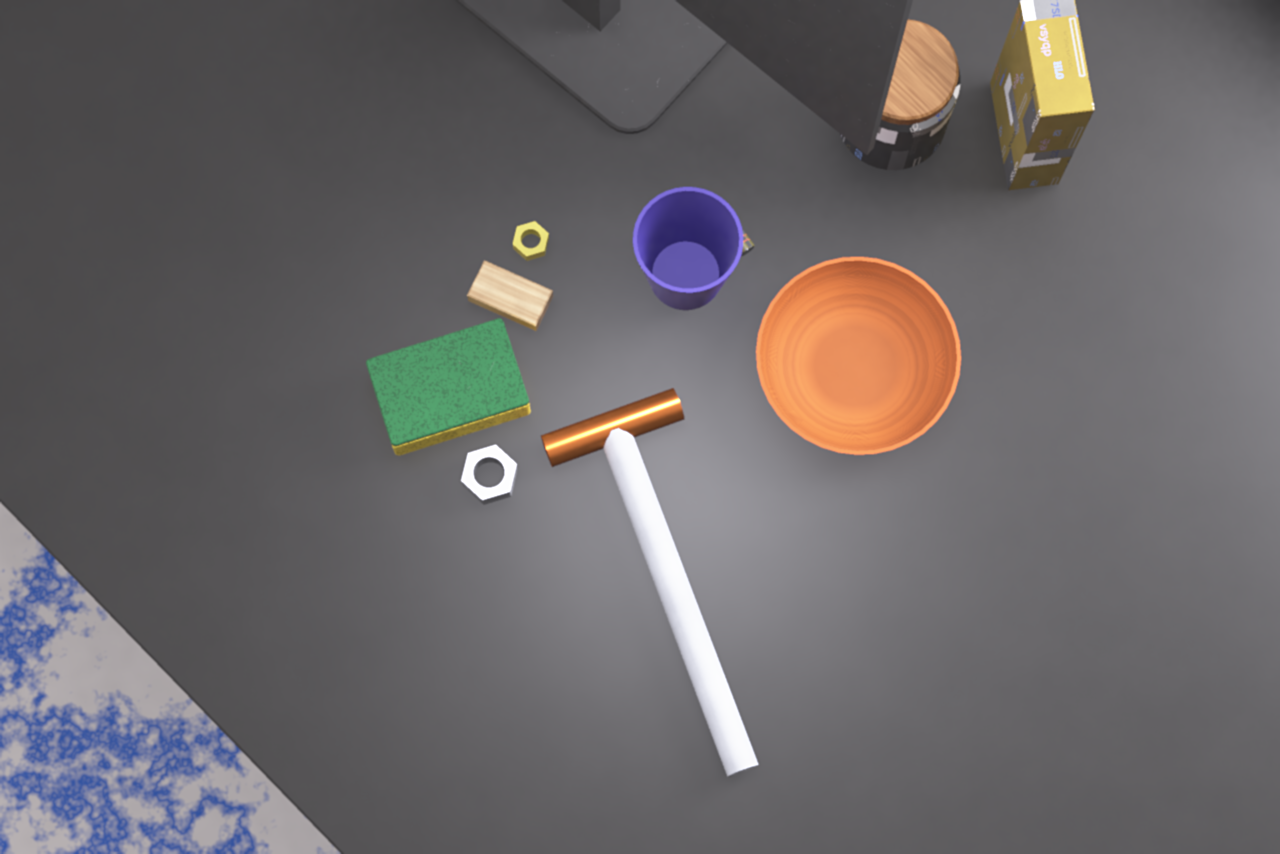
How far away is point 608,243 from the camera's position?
2.14m

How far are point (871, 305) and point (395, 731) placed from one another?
50.0 centimetres

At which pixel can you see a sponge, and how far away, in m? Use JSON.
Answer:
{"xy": [448, 387], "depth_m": 2.076}

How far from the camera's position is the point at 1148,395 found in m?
2.12

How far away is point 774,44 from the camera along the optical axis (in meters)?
1.99

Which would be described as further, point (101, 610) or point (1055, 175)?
point (101, 610)

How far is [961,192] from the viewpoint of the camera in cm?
215.5

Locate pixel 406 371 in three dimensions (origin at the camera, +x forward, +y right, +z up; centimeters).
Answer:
(207.9, -18.1, 4.3)

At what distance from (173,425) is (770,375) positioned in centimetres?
47.0

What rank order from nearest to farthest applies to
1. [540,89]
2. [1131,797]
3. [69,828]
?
[1131,797], [540,89], [69,828]

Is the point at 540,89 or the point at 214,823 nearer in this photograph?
the point at 540,89

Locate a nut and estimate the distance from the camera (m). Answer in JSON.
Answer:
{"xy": [532, 251], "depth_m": 2.128}

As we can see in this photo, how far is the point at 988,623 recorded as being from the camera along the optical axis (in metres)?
2.07

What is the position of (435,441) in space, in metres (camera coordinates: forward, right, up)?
(2.094, -0.159, -0.011)

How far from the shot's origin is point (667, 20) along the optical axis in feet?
7.14

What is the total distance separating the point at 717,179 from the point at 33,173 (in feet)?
1.80

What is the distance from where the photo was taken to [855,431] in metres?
2.10

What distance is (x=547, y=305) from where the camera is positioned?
2.12 metres

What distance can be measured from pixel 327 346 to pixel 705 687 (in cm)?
40.5
